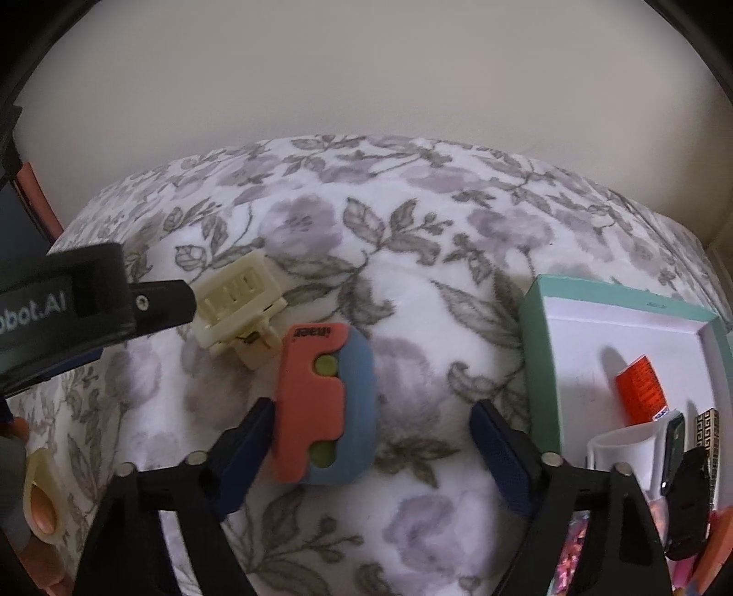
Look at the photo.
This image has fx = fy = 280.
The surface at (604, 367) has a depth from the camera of 0.120 m.
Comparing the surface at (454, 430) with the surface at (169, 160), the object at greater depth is the surface at (169, 160).
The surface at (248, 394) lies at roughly 0.130 m from the camera.
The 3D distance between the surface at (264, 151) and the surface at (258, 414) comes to 0.322 m.
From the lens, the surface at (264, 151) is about 0.283 m away.
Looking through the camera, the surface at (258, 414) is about 0.093 m away.
